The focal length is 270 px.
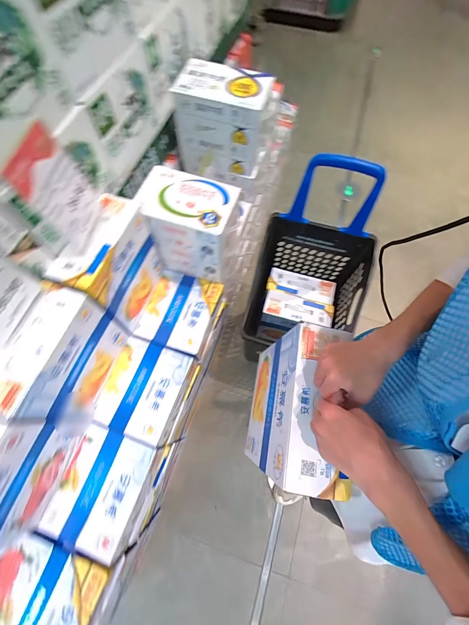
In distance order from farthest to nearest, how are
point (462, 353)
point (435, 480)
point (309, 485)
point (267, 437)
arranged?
point (267, 437) > point (309, 485) > point (435, 480) > point (462, 353)

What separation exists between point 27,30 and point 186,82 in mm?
481

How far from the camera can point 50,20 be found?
465 millimetres

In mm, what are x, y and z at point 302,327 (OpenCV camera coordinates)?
(121, 26, 473)

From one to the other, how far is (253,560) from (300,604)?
222 mm

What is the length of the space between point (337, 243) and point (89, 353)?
88.8 centimetres

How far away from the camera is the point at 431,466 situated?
327 millimetres

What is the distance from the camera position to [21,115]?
44.9 cm

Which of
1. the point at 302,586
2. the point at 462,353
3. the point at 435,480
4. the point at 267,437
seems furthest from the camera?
the point at 302,586

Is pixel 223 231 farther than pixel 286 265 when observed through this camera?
No

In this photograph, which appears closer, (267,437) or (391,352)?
(391,352)

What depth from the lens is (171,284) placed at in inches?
38.53

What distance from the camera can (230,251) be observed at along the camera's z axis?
87.1cm

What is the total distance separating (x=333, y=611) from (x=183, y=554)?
0.625m

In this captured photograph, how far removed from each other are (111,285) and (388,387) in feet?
2.076

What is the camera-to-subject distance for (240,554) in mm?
1115

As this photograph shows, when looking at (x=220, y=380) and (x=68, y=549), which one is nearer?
(x=68, y=549)

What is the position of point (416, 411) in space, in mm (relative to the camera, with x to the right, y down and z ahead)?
(241, 131, 352)

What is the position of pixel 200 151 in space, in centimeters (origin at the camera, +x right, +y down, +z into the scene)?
(-12.2, -57.5, 94.5)

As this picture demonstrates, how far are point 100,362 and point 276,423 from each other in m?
0.510

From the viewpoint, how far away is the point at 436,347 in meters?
0.287

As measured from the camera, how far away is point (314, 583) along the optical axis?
1072mm

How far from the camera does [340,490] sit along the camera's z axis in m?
0.391
